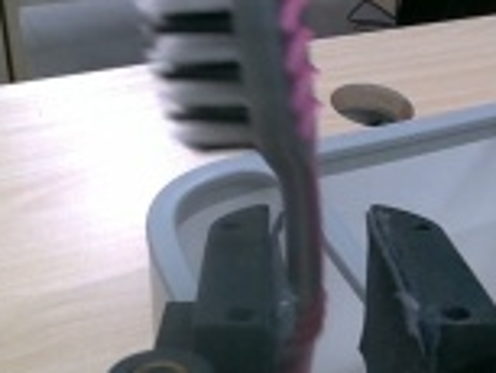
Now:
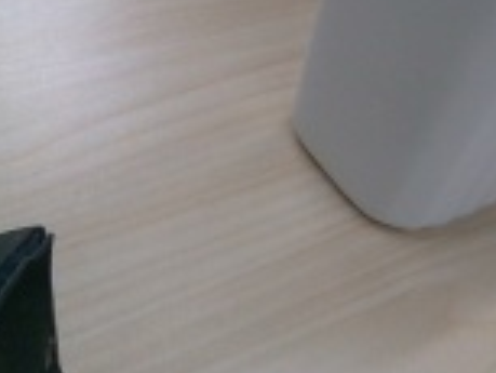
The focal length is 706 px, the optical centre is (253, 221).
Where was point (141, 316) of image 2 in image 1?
out of view
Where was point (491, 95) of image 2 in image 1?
out of view
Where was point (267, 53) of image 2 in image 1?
out of view
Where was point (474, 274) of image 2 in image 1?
out of view
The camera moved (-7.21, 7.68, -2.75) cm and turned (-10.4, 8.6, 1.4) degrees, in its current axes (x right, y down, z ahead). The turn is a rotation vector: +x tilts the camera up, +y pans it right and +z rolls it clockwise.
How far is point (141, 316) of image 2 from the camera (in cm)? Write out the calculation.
Match in image 1: out of view, so can't triangulate
Depth ≈ 19.2 cm
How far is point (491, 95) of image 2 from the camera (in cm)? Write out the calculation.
Match in image 1: out of view, so can't triangulate
Depth ≈ 18.4 cm
